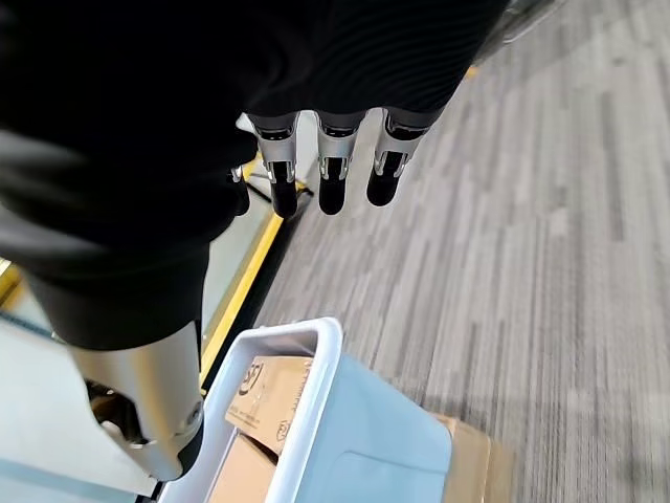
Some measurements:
Between the spot at <600, 401> and the spot at <453, 365>, the one that lies farther from the camera is the spot at <453, 365>.
Subtracting the depth of the spot at <332, 349> from that of the spot at <289, 392> gives 4.9 cm.
Measured point to point, the spot at <289, 392> and the spot at <332, 349> are 9.0 cm apart.
In this image, the depth of the spot at <285, 125> is roughly 12.9 cm.
Measured from the camera, the spot at <468, 484> is 40.8 cm away.
The estimated depth of the spot at <270, 384> from the camera is 41.2 cm.
